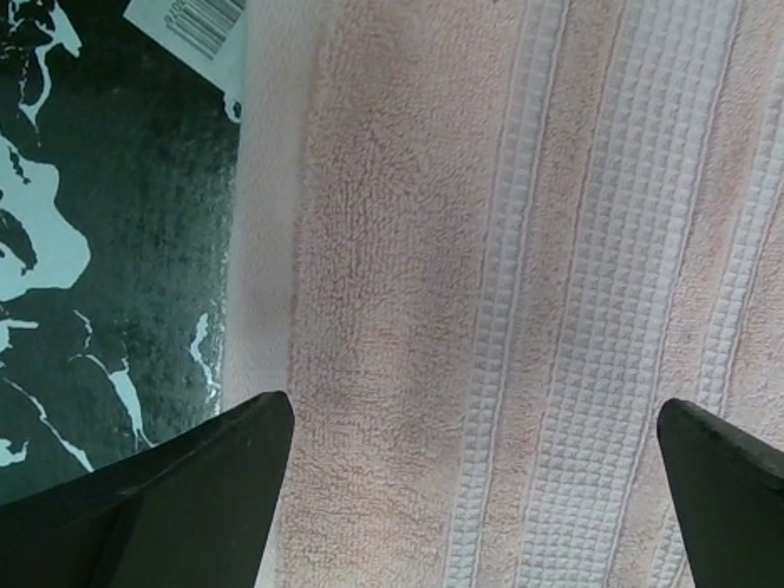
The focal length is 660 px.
[request] If the towel at (575,176) had to be moved to sit on the centre marker, should it go left or right?
[reply] left
[request] Facing the same way as the lens, would the towel at (575,176) be off to your left or right?
[reply] right
